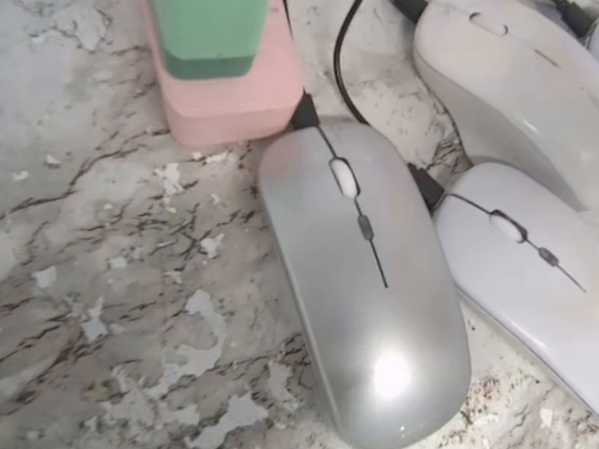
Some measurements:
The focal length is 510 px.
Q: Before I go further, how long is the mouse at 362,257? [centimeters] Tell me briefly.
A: The true length of the mouse at 362,257, not its pixel size, is 11 cm.
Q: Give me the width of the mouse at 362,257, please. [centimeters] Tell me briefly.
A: The mouse at 362,257 is roughly 6 cm across.
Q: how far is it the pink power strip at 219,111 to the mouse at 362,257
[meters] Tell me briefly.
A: The pink power strip at 219,111 and the mouse at 362,257 are 0.06 m apart.
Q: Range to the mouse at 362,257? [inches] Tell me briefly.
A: The range from the camera to the mouse at 362,257 is 7 in.
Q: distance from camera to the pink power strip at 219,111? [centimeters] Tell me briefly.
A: The distance between the lens and the pink power strip at 219,111 is 16 cm.
